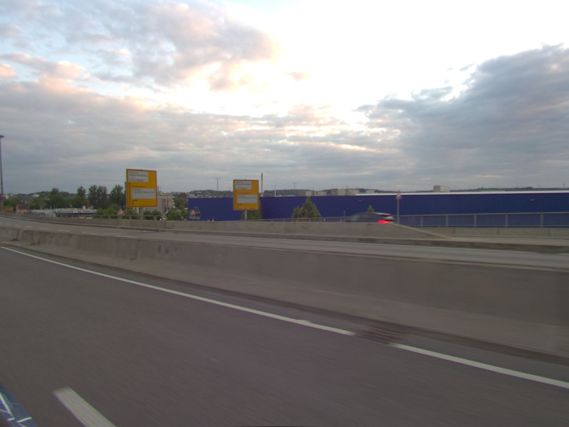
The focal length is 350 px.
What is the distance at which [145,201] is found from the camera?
34.1 m

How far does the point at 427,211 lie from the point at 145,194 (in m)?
40.8

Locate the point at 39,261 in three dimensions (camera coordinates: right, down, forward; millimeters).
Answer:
(-8480, 1615, 12120)

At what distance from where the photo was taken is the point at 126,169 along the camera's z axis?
3257cm

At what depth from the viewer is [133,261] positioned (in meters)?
10.3

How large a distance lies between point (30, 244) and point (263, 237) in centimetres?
1193

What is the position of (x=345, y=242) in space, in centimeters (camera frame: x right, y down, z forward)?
(274, 124, 1589)

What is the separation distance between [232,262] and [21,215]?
74.9 metres

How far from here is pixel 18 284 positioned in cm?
786

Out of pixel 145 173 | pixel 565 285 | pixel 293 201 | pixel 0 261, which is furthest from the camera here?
pixel 293 201

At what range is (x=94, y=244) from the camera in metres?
12.5

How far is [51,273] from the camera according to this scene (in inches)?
374

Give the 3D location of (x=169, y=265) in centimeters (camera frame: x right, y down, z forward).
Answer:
(-298, 132, 915)

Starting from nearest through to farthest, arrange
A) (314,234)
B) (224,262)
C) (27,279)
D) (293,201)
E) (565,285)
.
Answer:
(565,285)
(224,262)
(27,279)
(314,234)
(293,201)

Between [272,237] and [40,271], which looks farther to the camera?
[272,237]

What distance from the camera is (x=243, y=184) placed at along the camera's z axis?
138ft

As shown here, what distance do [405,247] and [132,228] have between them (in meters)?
24.7

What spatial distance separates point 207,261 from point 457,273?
538cm

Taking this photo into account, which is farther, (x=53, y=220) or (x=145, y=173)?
(x=53, y=220)

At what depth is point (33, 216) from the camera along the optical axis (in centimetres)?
5695

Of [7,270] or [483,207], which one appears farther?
[483,207]

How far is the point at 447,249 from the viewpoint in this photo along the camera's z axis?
12657 millimetres

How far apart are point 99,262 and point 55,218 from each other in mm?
44624
